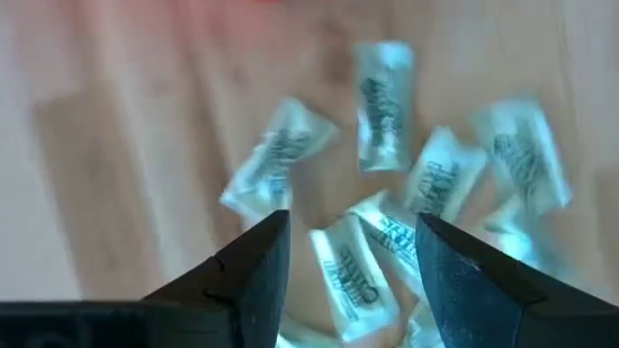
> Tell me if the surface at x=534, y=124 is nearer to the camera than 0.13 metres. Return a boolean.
False
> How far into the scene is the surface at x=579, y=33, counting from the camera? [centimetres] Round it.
18 centimetres
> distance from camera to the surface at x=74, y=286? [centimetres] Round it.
19 centimetres
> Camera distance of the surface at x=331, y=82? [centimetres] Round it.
18 centimetres
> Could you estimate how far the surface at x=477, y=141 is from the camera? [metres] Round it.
0.18 metres
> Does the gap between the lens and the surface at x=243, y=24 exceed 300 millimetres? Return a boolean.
False
